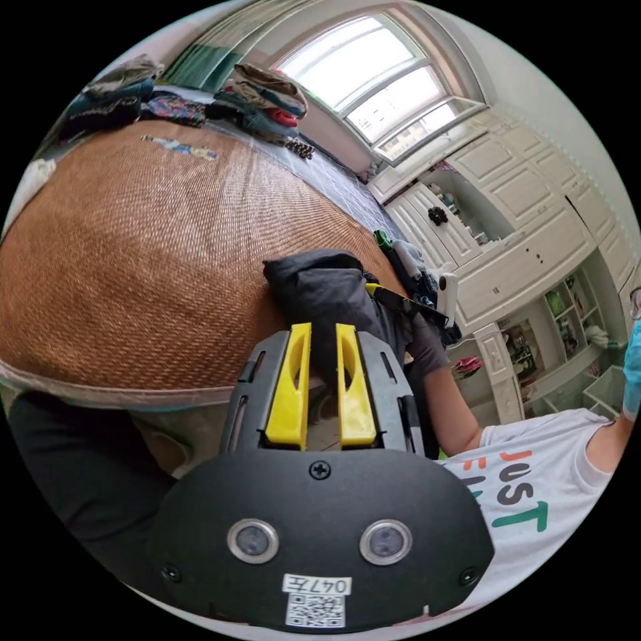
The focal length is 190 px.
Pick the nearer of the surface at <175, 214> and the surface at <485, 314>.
The surface at <175, 214>

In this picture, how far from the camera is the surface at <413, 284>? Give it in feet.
About 3.4 ft

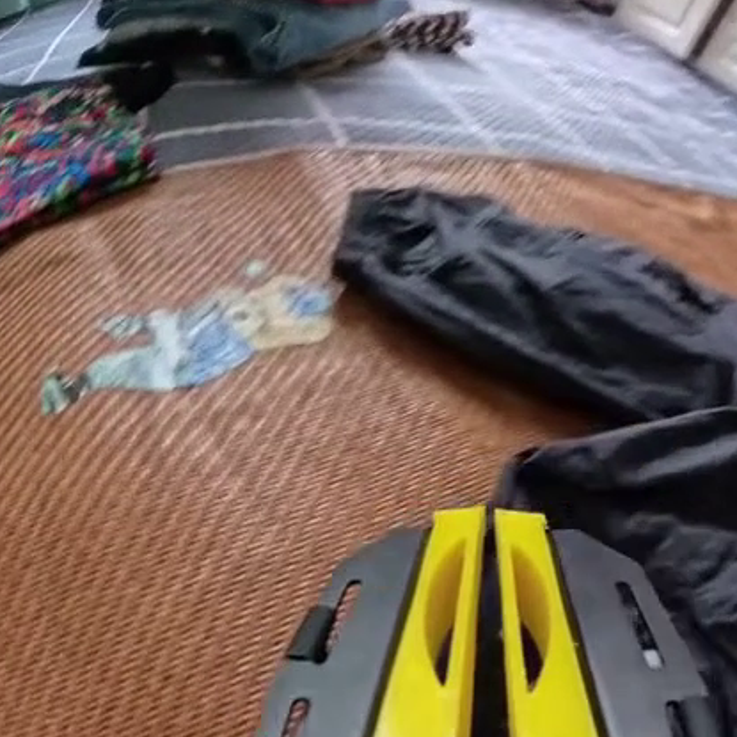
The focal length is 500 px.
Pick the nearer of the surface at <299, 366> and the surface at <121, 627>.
The surface at <121, 627>

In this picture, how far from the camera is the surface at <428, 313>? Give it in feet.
About 1.3 ft

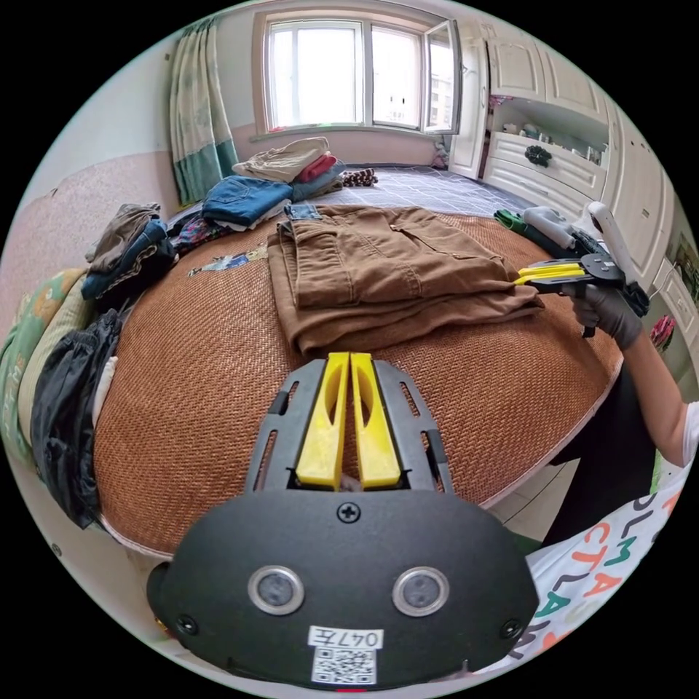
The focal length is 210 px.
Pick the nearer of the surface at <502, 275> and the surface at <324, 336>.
The surface at <324, 336>

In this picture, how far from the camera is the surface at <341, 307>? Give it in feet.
About 0.7 ft

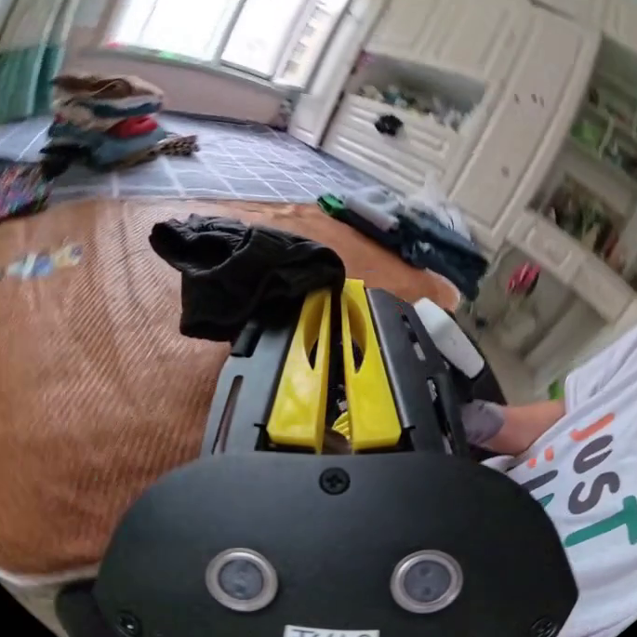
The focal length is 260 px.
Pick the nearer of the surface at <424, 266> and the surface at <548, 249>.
The surface at <424, 266>

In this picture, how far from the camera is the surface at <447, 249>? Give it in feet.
About 3.6 ft

